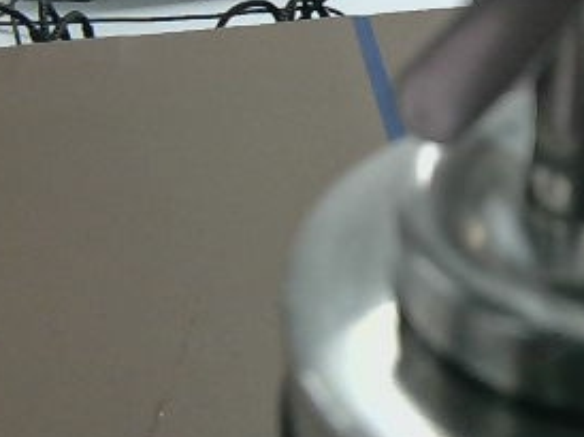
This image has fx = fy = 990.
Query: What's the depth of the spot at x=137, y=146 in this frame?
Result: 50.1 centimetres
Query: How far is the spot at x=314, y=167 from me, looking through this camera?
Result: 47.9 centimetres
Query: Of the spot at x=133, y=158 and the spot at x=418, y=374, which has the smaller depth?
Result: the spot at x=418, y=374
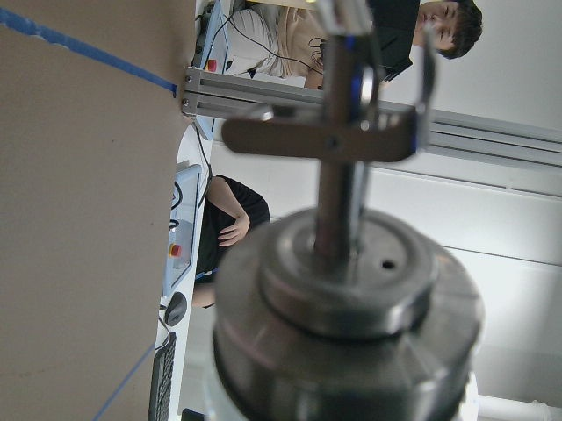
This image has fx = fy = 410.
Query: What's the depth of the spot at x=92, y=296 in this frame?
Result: 41.8 centimetres
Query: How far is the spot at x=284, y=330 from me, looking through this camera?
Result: 12.0 centimetres
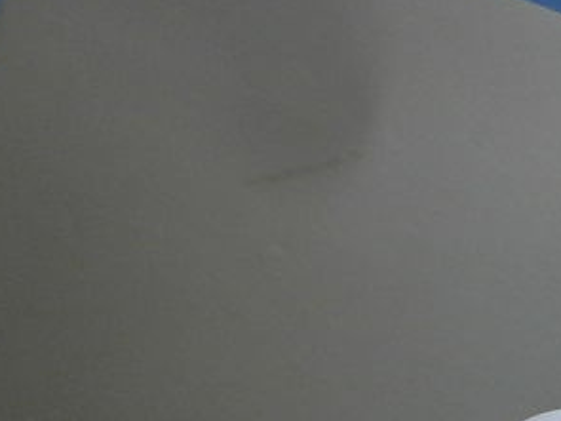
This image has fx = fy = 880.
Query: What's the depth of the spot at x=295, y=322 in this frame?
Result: 36.9 centimetres
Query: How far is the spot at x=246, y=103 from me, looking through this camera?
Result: 36.2 centimetres
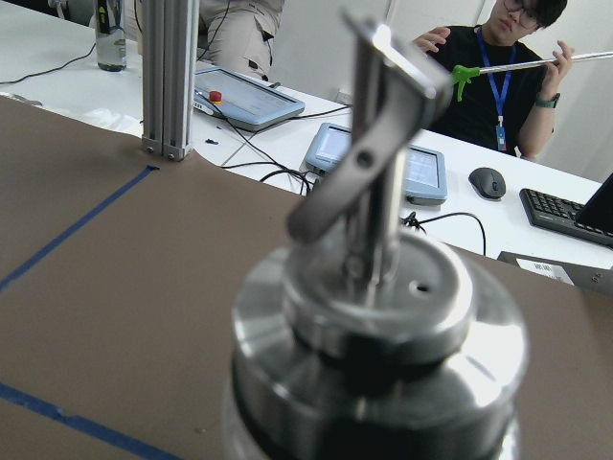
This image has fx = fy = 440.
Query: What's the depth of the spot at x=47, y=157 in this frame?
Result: 59.4 centimetres
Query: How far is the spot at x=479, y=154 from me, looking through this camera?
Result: 117.5 centimetres
